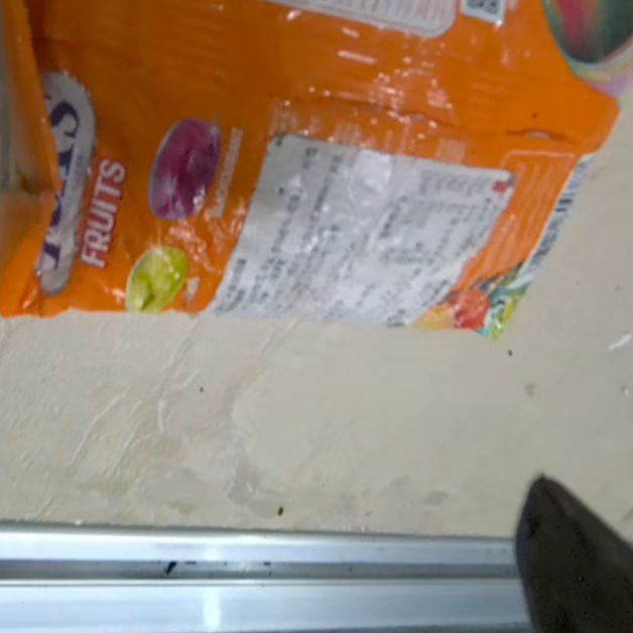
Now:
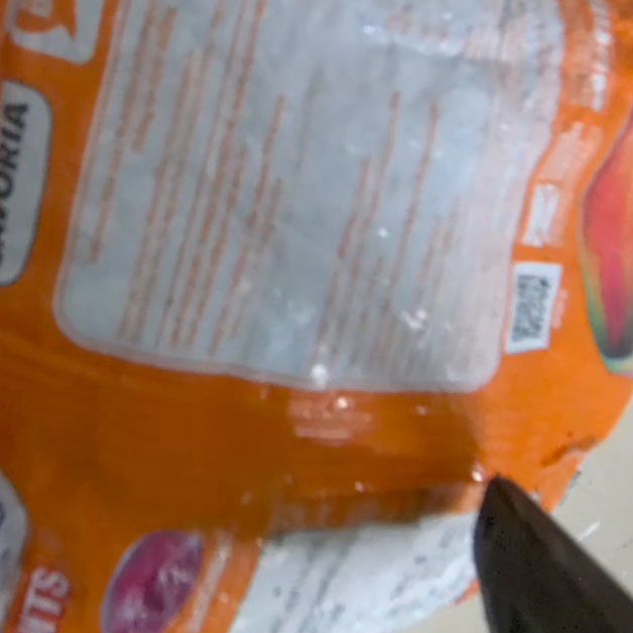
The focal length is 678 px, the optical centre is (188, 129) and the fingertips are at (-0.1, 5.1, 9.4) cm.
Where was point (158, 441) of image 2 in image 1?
[183, 39]
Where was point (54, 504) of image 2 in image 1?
[113, 103]
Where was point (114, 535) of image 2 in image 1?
[155, 124]
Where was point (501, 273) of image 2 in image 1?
out of view
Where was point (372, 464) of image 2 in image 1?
[348, 82]
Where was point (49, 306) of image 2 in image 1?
out of view
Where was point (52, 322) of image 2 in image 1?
out of view
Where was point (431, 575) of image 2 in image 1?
[415, 220]
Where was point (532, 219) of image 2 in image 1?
out of view
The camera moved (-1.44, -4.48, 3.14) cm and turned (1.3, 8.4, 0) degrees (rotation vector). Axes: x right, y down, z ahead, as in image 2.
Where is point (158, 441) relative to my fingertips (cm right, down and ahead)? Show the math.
Same point in image 1: (183, 39)
Lens distortion: small
Corrected for the turn = (183, 39) rotated by (-1.3, -8.4, 0) degrees = (83, 54)
Shift in y = 54 − 441 = -387 px
Pixels from centre = 54 − 129 = -75 px
Depth = (focal length × move down − pixels from centre × move ahead) ÷ shift = (678 × (-4.48) − (-75) × 3.14) ÷ (-387) = (-3037.44 − (-235.5)) ÷ (-387) = -2801.94 ÷ (-387) = 7.2 cm
Right of the camera ≈ -0.3 cm
Down from the camera ≈ 3.1 cm
From the fingertips = (right, down, depth) − fingertips = (-0.3, 3.1, 7.2) − (-0.1, 5.1, 9.4) = (-0.2, -2.0, -2.2) cm
Between the fingers? no
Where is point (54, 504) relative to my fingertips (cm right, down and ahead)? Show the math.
Same point in image 1: (113, 103)
Lens distortion: small
Corrected for the turn = (113, 103) rotated by (-1.3, -8.4, 0) degrees = (10, 118)
Shift in y = 118 − 504 = -386 px
Pixels from centre = 118 − 129 = -11 px
Depth = (focal length × move down − pixels from centre × move ahead) ÷ shift = (678 × (-4.48) − (-11) × 3.14) ÷ (-386) = (-3037.44 − (-34.54)) ÷ (-386) = -3002.9 ÷ (-386) = 7.8 cm
Right of the camera ≈ -1.5 cm
Down from the camera ≈ 4.0 cm
From the fingertips = (right, down, depth) − fingertips = (-1.5, 4.0, 7.8) − (-0.1, 5.1, 9.4) = (-1.4, -1.1, -1.6) cm
Between the fingers? maybe
